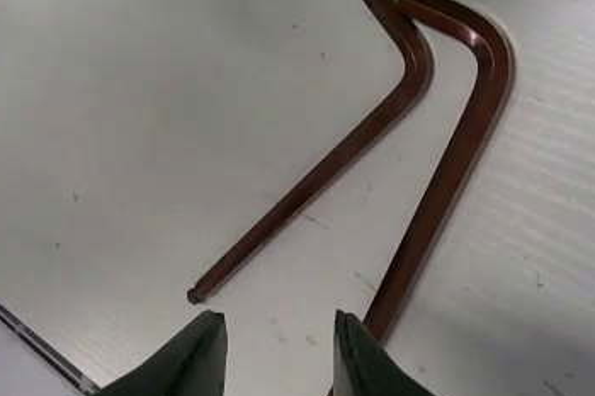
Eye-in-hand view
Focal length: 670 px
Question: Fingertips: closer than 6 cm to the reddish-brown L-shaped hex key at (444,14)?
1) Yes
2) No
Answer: 2) No

